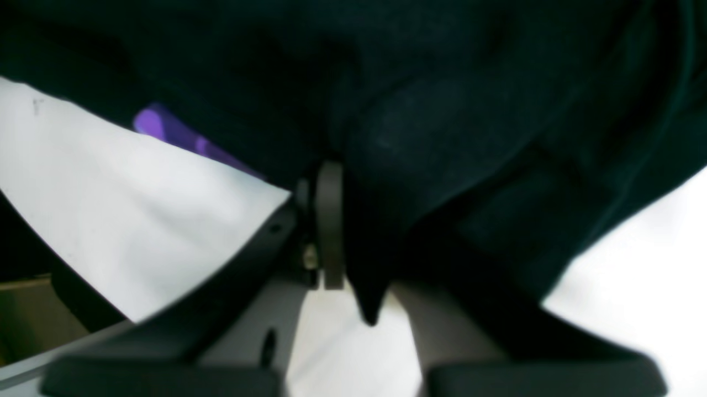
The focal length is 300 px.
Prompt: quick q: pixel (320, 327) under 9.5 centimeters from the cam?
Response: No.

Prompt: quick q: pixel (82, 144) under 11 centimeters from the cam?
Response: No.

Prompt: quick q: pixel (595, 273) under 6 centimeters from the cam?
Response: No.

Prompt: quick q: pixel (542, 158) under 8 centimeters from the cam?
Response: No.

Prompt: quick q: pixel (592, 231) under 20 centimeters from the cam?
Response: Yes.

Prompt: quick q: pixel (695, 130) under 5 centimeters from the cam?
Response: No.

